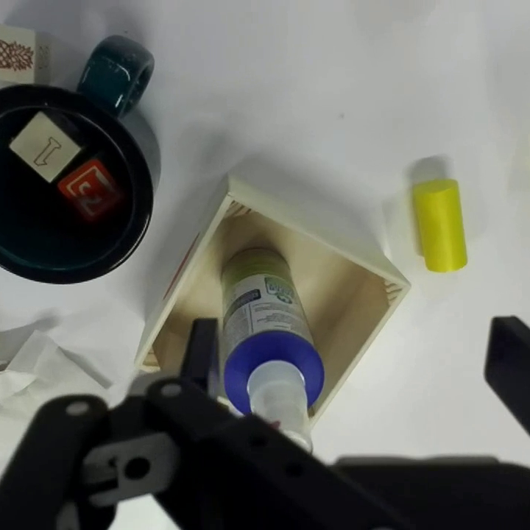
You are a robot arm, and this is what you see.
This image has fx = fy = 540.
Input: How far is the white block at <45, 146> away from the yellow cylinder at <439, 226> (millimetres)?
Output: 260 mm
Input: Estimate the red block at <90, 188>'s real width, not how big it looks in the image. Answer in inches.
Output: 1.2 in
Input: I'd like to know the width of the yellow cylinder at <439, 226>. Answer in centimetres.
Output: 3.0 cm
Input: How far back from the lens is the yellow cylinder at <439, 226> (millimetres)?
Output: 373 mm
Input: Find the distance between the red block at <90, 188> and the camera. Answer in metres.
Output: 0.324 m
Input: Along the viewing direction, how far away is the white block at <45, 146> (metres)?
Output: 0.311 m
